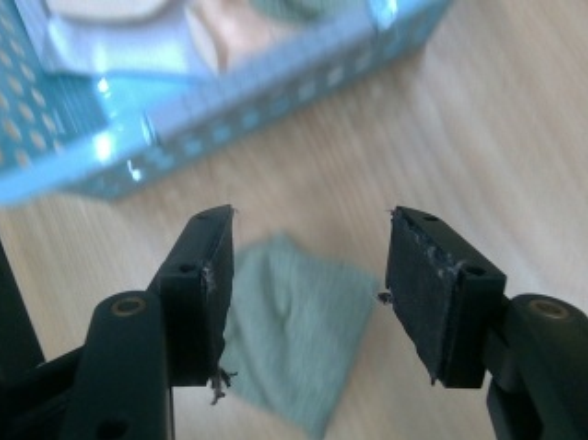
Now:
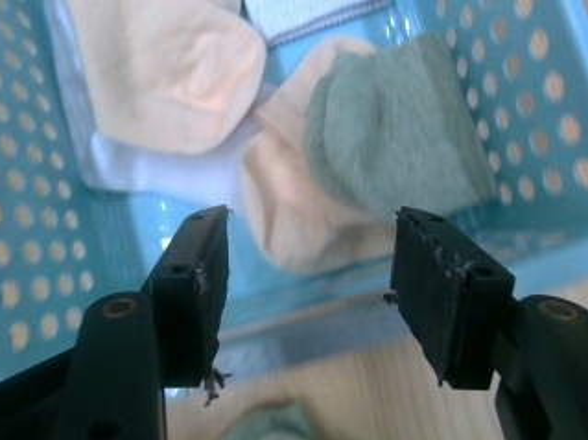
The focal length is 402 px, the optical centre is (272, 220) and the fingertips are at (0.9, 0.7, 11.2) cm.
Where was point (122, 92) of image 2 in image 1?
out of view
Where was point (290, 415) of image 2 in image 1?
[276, 243]
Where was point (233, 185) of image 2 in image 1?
[187, 47]
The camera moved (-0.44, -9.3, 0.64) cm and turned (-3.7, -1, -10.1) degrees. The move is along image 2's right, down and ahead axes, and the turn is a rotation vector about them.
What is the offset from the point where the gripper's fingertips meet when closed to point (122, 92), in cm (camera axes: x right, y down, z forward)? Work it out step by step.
Match in image 1: out of view, so can't triangulate
Depth by eye ≈ 18.8 cm
Right of the camera = (x - centre x) · depth / focal length = (122 - 272) · 18.8 / 402 = -7.0 cm
Down from the camera = (y - centre y) · depth / focal length = (92 - 220) · 18.8 / 402 = -6.0 cm
Offset = (right, down, depth) - fingertips = (-7.0, -6.0, 18.8) - (0.9, 0.7, 11.2) = (-7.9, -6.7, 7.6) cm
Between the fingers? no
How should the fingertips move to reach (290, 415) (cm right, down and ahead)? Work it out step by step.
Match in image 1: (276, 243)
Lens distortion: small
Without the rotation = (276, 243) rotated by (3.7, 1, 10.1) degrees = (281, 218)
Shift in y = 218 - 415 = -197 px
Pixels from centre = 218 - 220 = -2 px
Depth = (focal length · move down - pixels from centre · move ahead) / shift = (402 · (-9.3) - (-2) · 0.64) / (-197) = (-3738.6 - (-1.28)) / (-197) = -3737.32 / (-197) = 19.0 cm
Right of the camera = (x - centre x) · depth / focal length = (290 - 272) · 19.0 / 402 = 0.9 cm
Down from the camera = (y - centre y) · depth / focal length = (415 - 220) · 19.0 / 402 = 9.2 cm
Offset = (right, down, depth) - fingertips = (0.9, 9.2, 19.0) - (0.9, 0.7, 11.2) = (0.0, 8.5, 7.8) cm
Between the fingers? no
